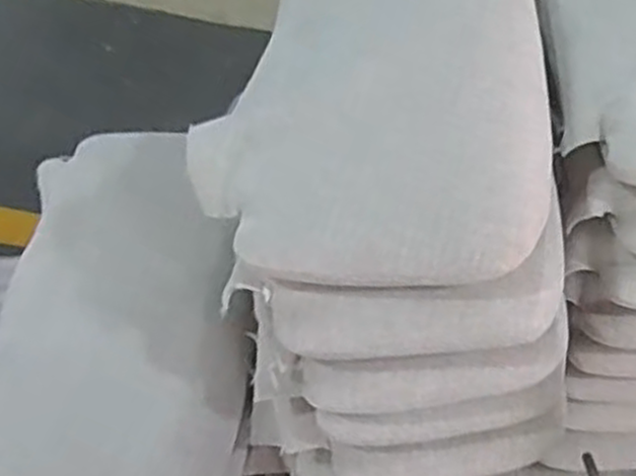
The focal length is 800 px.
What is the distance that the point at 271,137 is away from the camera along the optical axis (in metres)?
0.54

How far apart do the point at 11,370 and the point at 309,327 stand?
32.0 cm

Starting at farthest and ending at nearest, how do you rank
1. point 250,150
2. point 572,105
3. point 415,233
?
point 572,105 → point 250,150 → point 415,233

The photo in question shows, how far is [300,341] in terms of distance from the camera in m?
0.52

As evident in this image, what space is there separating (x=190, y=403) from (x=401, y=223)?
0.30 meters

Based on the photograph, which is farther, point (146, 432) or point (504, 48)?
point (146, 432)

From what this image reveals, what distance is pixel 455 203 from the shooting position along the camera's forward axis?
0.48 m

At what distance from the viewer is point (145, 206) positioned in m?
0.81

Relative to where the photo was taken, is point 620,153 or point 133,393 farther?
point 133,393

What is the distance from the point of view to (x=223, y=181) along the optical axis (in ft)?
1.74

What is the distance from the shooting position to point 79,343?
72.1 centimetres

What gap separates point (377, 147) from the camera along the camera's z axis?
0.52 metres

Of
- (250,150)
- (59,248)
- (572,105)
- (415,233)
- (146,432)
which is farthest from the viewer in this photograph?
(59,248)

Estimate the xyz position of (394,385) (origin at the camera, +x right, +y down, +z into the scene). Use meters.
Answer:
(0.051, 0.097, 0.535)

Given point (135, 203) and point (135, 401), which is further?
point (135, 203)

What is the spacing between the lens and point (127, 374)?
708 millimetres

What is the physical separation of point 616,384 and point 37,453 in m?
0.49

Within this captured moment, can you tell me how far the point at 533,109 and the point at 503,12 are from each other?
108mm

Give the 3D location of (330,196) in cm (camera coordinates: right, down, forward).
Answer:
(0.8, -2.6, 49.7)

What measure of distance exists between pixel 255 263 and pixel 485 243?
0.14 m

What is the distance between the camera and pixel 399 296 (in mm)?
506

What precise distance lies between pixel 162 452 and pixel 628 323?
38.8cm

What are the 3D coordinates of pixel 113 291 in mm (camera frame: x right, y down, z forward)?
(-183, 46, 755)
